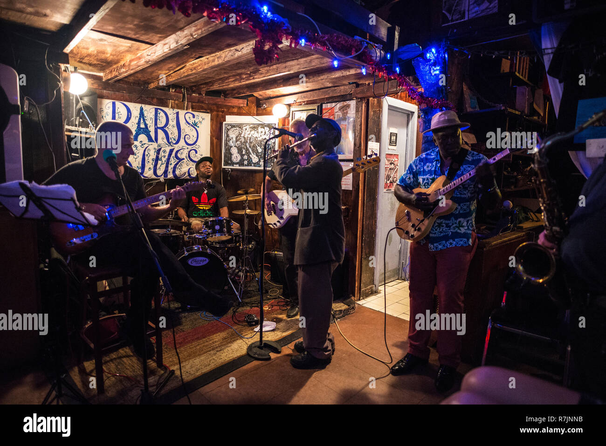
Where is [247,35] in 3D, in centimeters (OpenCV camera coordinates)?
(-63, -215, 386)

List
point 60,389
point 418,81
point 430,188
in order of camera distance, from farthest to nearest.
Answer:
point 418,81 → point 430,188 → point 60,389

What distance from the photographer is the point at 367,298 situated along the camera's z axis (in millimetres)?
5262

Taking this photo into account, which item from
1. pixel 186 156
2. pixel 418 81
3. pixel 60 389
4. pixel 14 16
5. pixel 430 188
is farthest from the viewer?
pixel 186 156

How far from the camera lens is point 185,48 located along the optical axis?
4.14 metres

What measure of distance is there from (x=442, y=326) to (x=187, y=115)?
562 cm

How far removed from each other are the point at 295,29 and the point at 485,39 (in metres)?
2.90

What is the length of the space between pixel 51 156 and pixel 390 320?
16.3ft

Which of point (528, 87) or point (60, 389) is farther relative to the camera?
point (528, 87)

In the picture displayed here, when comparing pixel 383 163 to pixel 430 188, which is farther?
pixel 383 163

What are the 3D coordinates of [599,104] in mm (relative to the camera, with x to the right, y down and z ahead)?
(3007, -1202, 3418)

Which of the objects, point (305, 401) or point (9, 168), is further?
point (9, 168)

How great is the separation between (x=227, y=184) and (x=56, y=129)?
3.05 metres

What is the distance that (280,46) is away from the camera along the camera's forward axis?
4137 millimetres

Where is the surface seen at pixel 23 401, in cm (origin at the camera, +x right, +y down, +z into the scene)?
(-220, 140, 264)

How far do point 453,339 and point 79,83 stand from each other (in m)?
5.59

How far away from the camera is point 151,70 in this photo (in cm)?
505

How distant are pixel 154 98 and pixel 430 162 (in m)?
5.14

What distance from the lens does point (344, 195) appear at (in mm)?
5477

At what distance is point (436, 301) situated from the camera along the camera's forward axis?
12.1 ft

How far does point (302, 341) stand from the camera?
3.60 m

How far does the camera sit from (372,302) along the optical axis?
5094mm

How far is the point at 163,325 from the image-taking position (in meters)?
4.07
